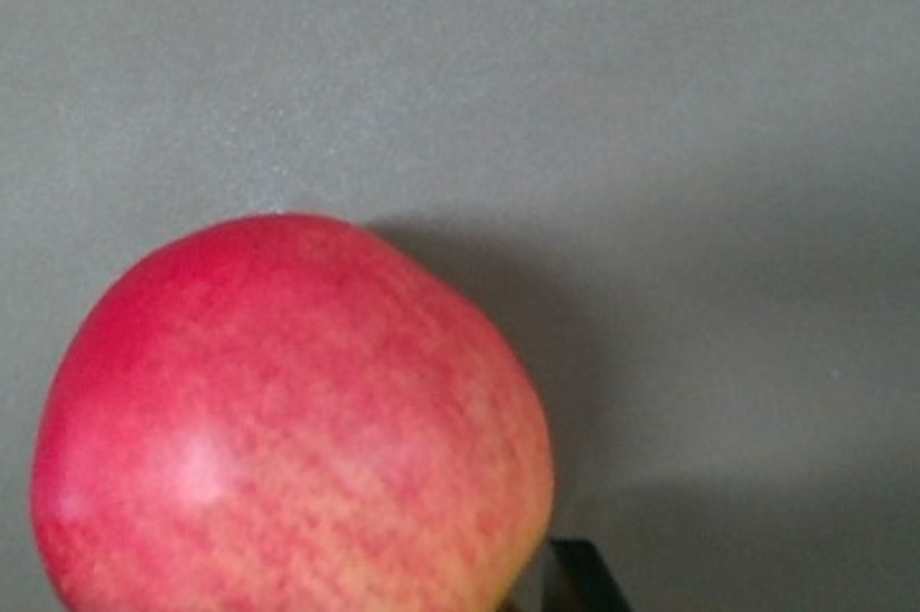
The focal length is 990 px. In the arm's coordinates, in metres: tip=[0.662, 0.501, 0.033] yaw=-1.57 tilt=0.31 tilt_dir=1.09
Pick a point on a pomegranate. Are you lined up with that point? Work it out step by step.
Pomegranate: pixel (290, 481)
Going straight down, the gripper lands at: (264, 562)
Gap right in the image ≈ 0.014 m
Gap up in the image ≈ 0.021 m
Image right, in the arm's axes = (cos(yaw), sin(yaw)) = (cos(-1.57), sin(-1.57)) = (0.001, -1.000)
Image up, in the arm's axes = (-sin(yaw), cos(yaw)) = (1.000, 0.001)
Move = gap right × image right + gap up × image up = 0.014 × (0.001, -1.000) + 0.021 × (1.000, 0.001) = (0.021, -0.014) m
Target = tip + move = (0.662, 0.501) + (0.021, -0.014) = (0.683, 0.487) m
Distance to move = √(0.021² + (-0.014)²) = 0.025 m
Lined up (within 0.02 m)? 0.025 ≥ 0.02, so no
